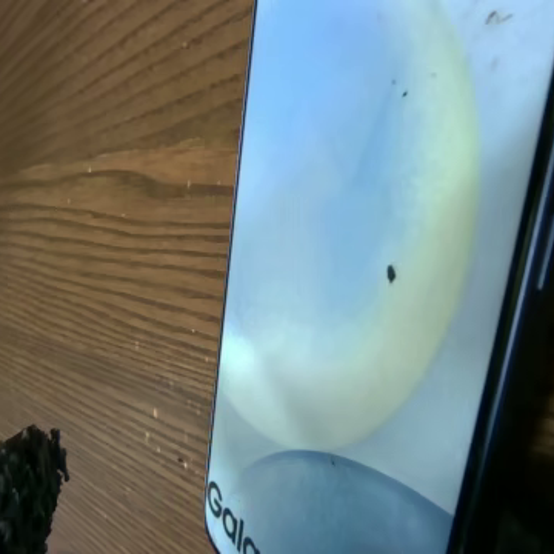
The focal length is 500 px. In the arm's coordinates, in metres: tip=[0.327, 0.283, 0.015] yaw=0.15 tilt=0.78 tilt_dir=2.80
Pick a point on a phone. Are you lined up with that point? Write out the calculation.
Phone: at (419, 106)
Where the gripper would land, going straight down: (297, 432)
Gap right in the picture ~ 0.024 m
Gap up in the picture ~ 0.064 m
Picture right, in the arm's axes = (cos(yaw), sin(yaw)) = (cos(0.15), sin(0.15)) = (0.989, 0.149)
Picture up, in the arm's axes = (-sin(yaw), cos(yaw)) = (-0.149, 0.989)
Move = gap right * picture right + gap up * picture up = 0.024 * (0.989, 0.149) + 0.064 * (-0.149, 0.989) = (0.014, 0.067) m
Goal = tip + move = (0.327, 0.283) + (0.014, 0.067) = (0.341, 0.350) m
Length of the move = sqrt(0.014**2 + 0.067**2) = 0.068 m
Lined up (within 0.02 m)? 0.068 >= 0.02, so no
